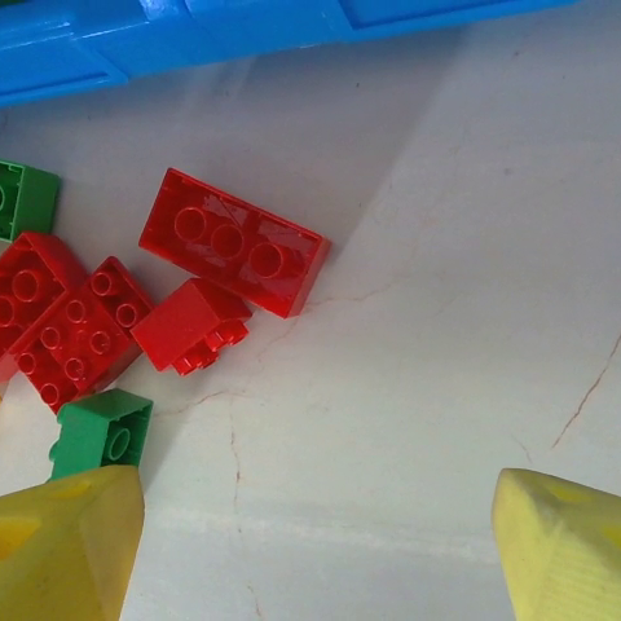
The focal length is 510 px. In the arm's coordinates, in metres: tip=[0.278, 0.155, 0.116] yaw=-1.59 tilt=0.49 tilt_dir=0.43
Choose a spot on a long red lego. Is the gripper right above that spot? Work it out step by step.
Long red lego: at (233, 242)
Going straight down, the gripper lands at: (377, 392)
Gap right in the picture ≈ -0.050 m
Gap up in the picture ≈ 0.056 m
Picture right, in the arm's axes = (cos(yaw), sin(yaw)) = (cos(-1.59), sin(-1.59)) = (-0.019, -1.000)
Picture up, in the arm's axes = (-sin(yaw), cos(yaw)) = (1.000, -0.019)
Move = gap right · picture right + gap up · picture up = -0.050 · (-0.019, -1.000) + 0.056 · (1.000, -0.019) = (0.057, 0.049) m
Target = tip + move = (0.278, 0.155) + (0.057, 0.049) = (0.335, 0.204) m
Length of the move = √(0.057² + 0.049²) = 0.075 m
Lined up (within 0.02 m)? 0.075 ≥ 0.02, so no
